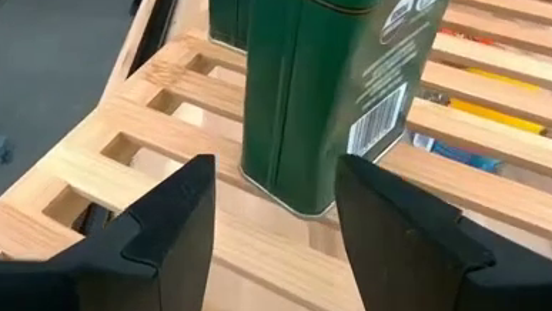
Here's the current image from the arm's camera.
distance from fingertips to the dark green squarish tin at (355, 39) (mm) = 39
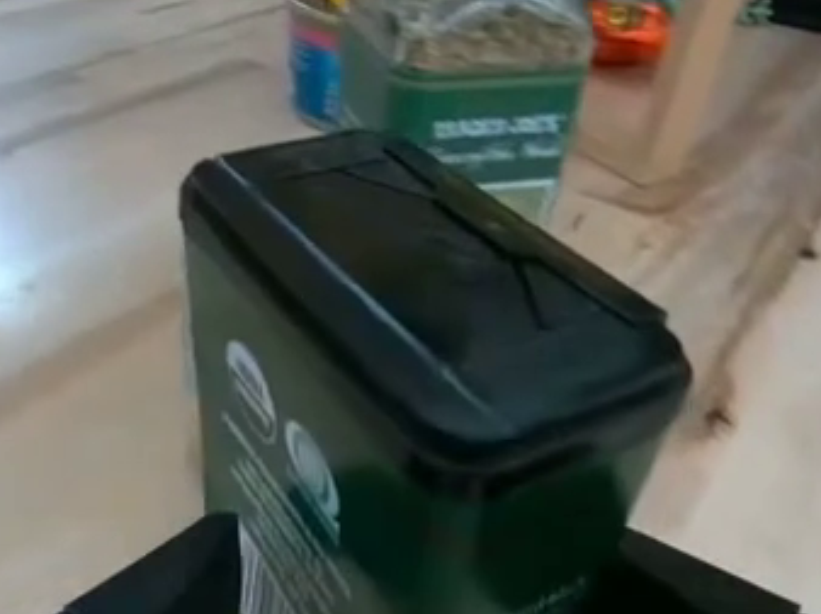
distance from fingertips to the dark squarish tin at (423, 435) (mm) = 49
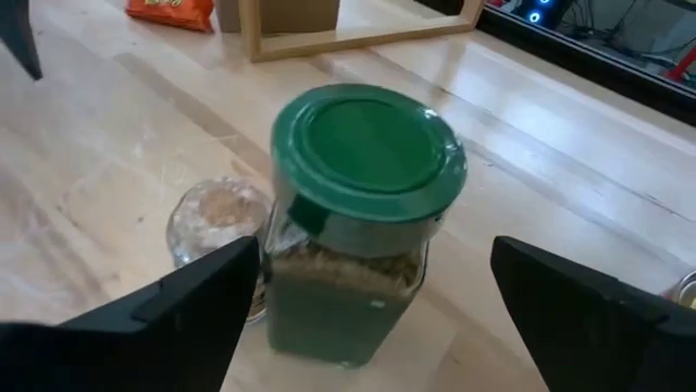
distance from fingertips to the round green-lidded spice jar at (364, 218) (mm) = 46
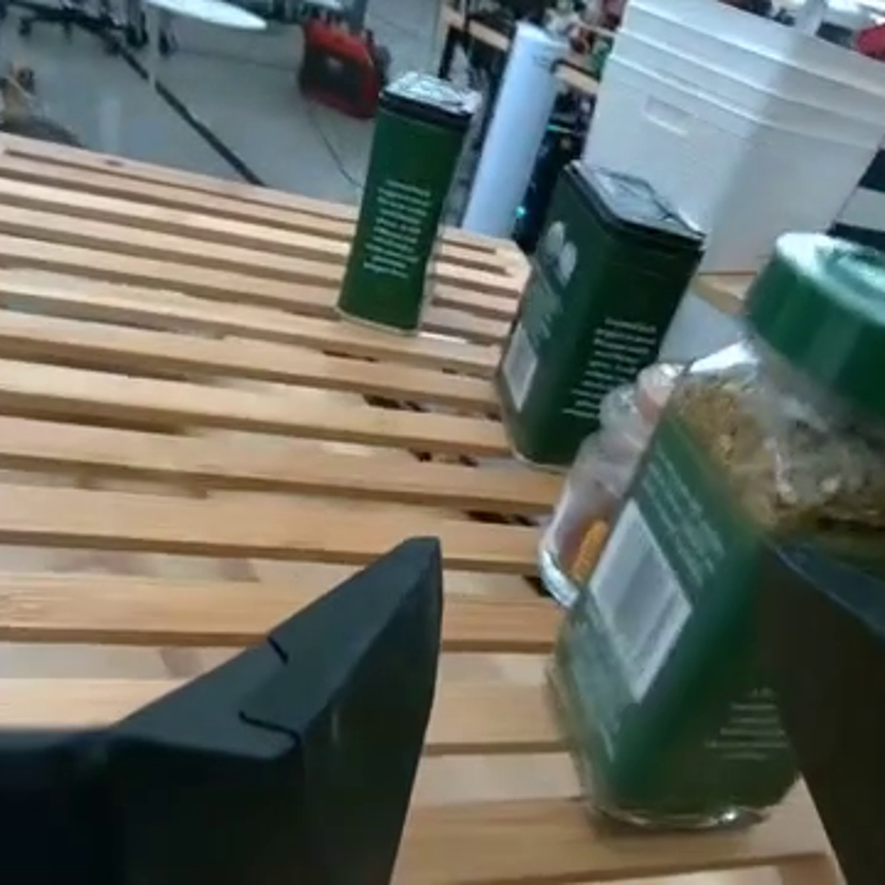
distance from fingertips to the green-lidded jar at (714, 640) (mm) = 33
